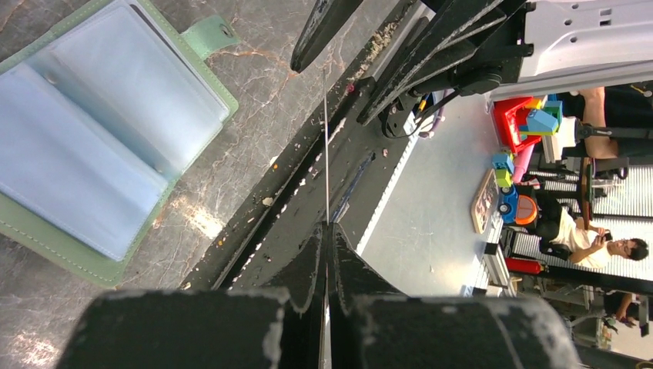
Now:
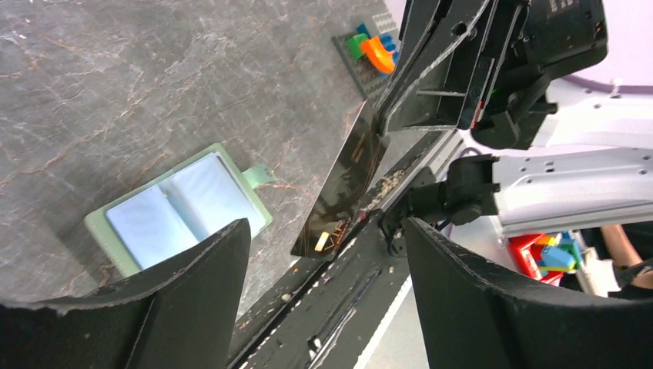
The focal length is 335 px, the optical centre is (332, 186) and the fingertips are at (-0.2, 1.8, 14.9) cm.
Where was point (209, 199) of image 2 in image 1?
[137, 86]
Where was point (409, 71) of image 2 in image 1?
out of view
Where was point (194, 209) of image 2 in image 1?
[115, 106]
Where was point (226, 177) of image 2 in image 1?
[154, 42]
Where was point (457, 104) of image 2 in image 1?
out of view
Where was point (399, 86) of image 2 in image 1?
out of view
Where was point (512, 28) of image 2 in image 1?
out of view
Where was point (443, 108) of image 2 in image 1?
out of view
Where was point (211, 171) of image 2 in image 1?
[127, 34]
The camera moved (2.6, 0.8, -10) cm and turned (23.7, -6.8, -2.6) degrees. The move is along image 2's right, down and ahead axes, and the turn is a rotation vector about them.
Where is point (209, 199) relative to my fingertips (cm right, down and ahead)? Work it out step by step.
Match in image 1: (137, 86)
Lens distortion: too large to triangulate
Depth ≈ 32.1 cm
Right of the camera = (x - centre x) * depth / focal length = (209 - 332) * 32.1 / 335 = -11.8 cm
Down from the camera = (y - centre y) * depth / focal length = (199 - 186) * 32.1 / 335 = 1.2 cm
From the fingertips = (right, down, depth) - fingertips = (-11.8, 1.2, 32.1) - (-0.2, 1.8, 14.9) = (-11.6, -0.6, 17.2) cm
Is that point where the fingertips would close? no
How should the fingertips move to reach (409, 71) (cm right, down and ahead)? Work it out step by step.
Match in image 1: out of view, so can't triangulate
Depth ≈ 19.4 cm
Right of the camera = (x - centre x) * depth / focal length = (409 - 332) * 19.4 / 335 = 4.5 cm
Down from the camera = (y - centre y) * depth / focal length = (71 - 186) * 19.4 / 335 = -6.7 cm
From the fingertips = (right, down, depth) - fingertips = (4.5, -6.7, 19.4) - (-0.2, 1.8, 14.9) = (4.7, -8.5, 4.5) cm
Is that point where the fingertips would close? no
